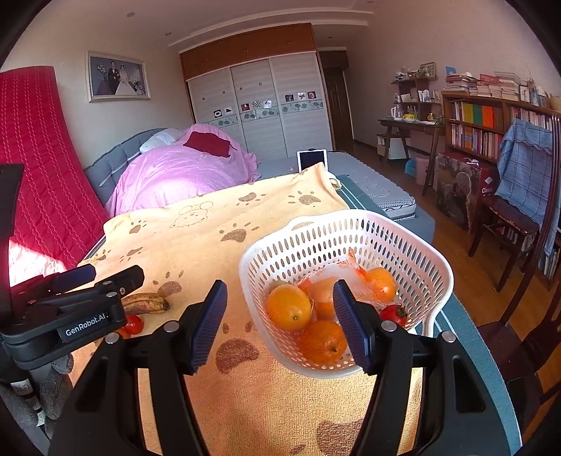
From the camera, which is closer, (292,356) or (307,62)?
(292,356)

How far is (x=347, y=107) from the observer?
4715 millimetres

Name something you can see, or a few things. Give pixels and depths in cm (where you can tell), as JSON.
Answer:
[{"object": "clear plastic wrapper", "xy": [345, 272]}, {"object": "blue blanket", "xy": [522, 168]}, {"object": "red fruit", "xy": [394, 315], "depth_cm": 16.2}]

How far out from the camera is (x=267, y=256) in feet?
0.75

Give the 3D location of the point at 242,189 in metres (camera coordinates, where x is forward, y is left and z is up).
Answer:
(0.539, 0.090, 0.103)

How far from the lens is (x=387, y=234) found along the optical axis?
0.22m

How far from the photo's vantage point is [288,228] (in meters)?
0.24

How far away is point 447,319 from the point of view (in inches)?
6.50

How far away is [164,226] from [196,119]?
370.9 centimetres

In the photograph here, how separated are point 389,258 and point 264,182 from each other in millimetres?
395

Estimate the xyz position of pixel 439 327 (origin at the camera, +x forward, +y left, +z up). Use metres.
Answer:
(0.162, -0.169, -0.102)

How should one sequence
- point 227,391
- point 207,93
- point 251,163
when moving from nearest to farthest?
point 227,391
point 251,163
point 207,93

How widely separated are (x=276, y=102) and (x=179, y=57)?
2.11m

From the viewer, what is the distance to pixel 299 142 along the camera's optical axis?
3569mm

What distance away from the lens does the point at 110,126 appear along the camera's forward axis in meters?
1.38

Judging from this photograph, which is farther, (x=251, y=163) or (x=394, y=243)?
(x=251, y=163)

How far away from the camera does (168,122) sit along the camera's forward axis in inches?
98.70

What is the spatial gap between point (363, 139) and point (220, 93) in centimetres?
318.0
